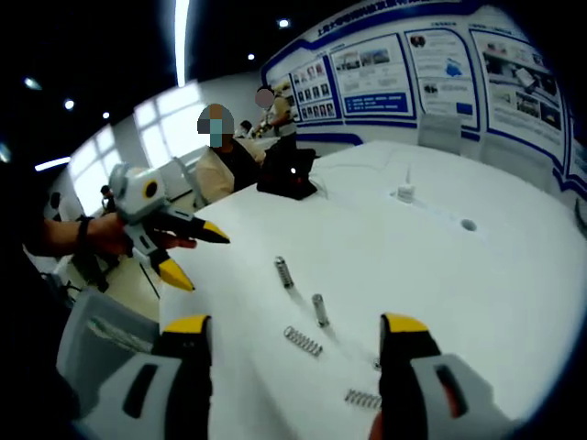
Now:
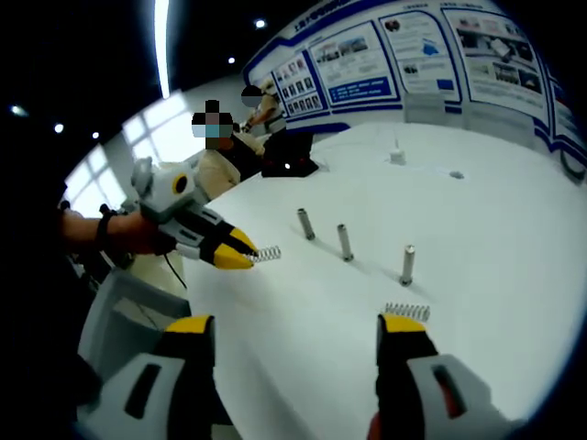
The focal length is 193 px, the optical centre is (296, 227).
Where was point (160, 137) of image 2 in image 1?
[169, 126]
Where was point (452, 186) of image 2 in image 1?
[461, 239]
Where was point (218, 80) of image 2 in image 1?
[236, 75]
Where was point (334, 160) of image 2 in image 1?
[335, 185]
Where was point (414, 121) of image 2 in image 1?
[427, 144]
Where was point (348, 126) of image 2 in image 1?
[360, 139]
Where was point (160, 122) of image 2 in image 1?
[173, 110]
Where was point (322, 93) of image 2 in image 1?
[337, 101]
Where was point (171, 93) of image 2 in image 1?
[187, 82]
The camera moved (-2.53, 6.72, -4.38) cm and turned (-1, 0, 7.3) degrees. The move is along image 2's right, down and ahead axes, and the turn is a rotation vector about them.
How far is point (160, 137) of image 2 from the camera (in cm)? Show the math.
Match in image 1: (169, 126)
Lens distortion: too large to triangulate
Depth ≈ 309.7 cm
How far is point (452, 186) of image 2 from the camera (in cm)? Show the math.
Match in image 1: (461, 239)
Lens distortion: too large to triangulate
Depth ≈ 30.2 cm
